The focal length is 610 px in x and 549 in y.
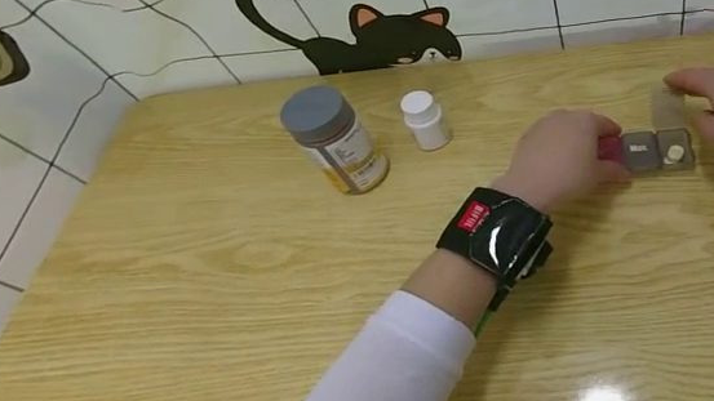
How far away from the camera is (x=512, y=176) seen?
416 mm

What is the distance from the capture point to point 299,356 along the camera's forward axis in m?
0.51

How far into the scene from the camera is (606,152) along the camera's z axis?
18.53 inches

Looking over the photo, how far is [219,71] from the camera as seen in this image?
717mm

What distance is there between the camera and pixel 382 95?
644 millimetres

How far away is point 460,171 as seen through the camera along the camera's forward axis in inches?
21.73

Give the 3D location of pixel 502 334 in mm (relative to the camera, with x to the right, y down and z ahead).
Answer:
(103, 107, 451)

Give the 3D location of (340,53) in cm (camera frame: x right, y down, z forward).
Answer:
(-2.0, -16.7, 64.1)

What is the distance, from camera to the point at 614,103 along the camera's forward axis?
1.696ft

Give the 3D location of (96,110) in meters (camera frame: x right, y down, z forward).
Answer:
(-0.255, -0.106, 0.707)

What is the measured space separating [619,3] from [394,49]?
0.23 meters

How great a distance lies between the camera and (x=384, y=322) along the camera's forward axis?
0.38 meters

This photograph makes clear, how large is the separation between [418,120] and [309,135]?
3.77 inches

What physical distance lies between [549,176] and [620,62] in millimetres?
222

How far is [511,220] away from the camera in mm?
395

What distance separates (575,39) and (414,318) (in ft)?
1.17
